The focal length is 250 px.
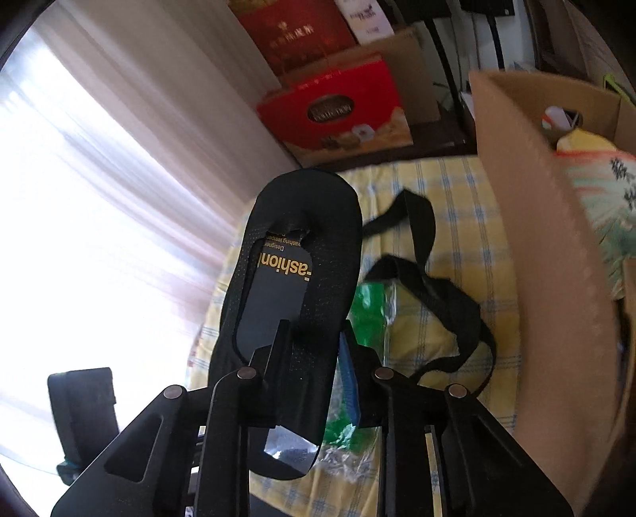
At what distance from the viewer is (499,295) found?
0.156 m

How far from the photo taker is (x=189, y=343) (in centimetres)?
50.0

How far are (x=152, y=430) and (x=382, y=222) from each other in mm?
241

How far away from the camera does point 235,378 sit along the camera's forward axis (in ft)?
0.245

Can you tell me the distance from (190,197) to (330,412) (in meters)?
0.367

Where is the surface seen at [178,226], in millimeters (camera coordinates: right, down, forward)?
(-238, -66, 391)

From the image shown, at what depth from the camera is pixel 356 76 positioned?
0.389m

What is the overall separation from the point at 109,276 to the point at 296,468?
44.2cm

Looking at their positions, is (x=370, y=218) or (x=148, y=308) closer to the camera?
(x=370, y=218)

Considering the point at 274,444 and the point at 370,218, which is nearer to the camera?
the point at 274,444

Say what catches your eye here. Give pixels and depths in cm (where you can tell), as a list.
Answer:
- pouch (294,286): 11.6 cm
- red gift box (338,115): 49.0 cm
- open cardboard box (549,247)

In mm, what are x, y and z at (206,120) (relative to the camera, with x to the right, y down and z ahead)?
(-183, -250, 345)

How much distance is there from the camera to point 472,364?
145 millimetres

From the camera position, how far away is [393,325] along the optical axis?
0.633 feet

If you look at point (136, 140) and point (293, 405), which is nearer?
point (293, 405)

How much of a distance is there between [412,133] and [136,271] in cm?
70.7

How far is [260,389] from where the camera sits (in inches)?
2.88

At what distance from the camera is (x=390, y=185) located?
261 millimetres
